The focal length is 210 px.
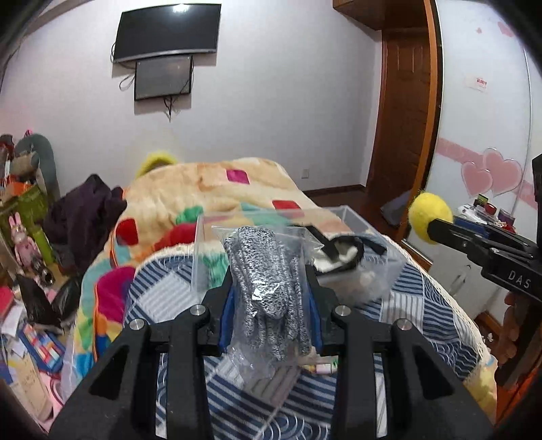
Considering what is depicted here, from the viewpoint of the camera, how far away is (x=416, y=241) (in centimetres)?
120.7

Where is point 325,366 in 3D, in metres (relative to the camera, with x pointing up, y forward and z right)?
(-0.150, 0.168, 0.055)

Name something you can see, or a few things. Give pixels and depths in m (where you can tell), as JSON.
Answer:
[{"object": "dark purple garment", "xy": [84, 210]}, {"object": "ball", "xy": [427, 216], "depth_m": 0.138}, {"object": "clear plastic box", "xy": [203, 250]}, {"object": "blue-and-white striped quilt", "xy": [423, 304], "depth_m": 0.236}]

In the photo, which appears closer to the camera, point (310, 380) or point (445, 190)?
point (310, 380)

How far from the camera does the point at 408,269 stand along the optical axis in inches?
11.95

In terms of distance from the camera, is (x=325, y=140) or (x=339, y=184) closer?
(x=325, y=140)

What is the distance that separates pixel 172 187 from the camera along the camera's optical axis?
0.667 m

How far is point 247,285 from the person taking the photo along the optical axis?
96 mm

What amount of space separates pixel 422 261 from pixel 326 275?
54.45 inches

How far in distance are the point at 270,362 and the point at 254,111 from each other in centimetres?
162.7

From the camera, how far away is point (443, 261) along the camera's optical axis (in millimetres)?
688

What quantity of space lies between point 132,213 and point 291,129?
1.459 meters

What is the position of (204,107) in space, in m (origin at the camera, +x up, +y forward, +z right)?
(0.786, 1.266, -0.472)

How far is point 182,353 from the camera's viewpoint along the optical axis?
0.051 metres

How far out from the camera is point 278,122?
61.70 inches

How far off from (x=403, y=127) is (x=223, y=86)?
66.57 inches

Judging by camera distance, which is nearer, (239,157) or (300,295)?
(300,295)

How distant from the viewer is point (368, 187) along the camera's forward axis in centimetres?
223.4
